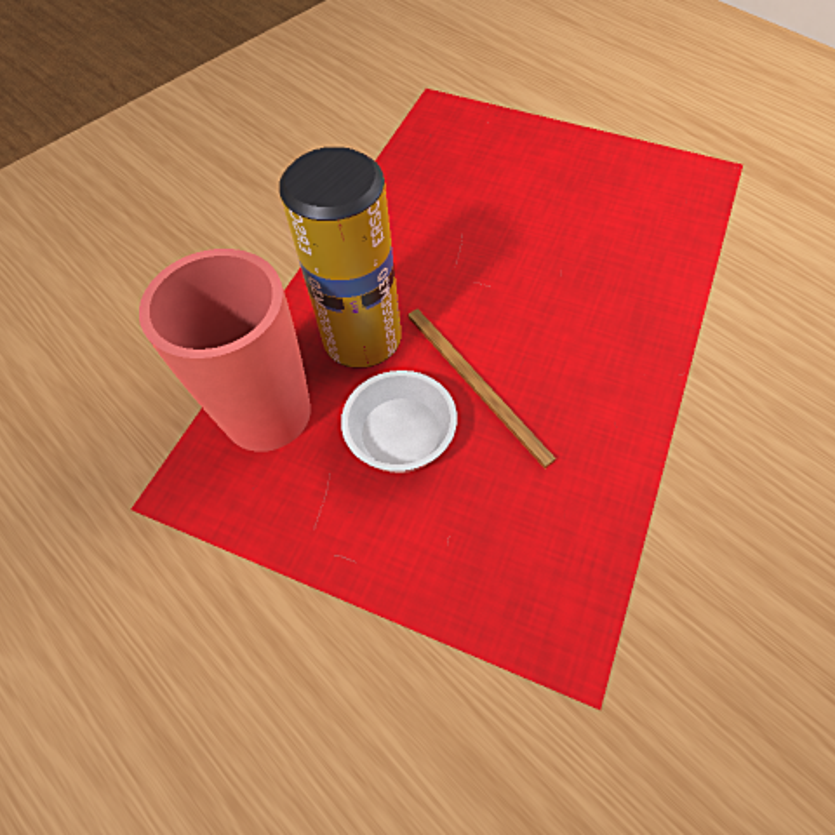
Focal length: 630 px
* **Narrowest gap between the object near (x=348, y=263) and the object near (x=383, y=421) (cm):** 1.8
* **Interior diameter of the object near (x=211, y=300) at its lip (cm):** 5.9
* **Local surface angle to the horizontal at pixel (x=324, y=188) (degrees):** 0
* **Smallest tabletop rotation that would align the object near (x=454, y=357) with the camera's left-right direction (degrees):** 55
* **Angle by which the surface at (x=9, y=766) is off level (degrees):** 0
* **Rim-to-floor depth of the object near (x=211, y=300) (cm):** 10.4
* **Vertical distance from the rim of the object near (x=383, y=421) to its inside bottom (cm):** 1.7
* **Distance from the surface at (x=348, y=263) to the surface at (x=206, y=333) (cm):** 9.5
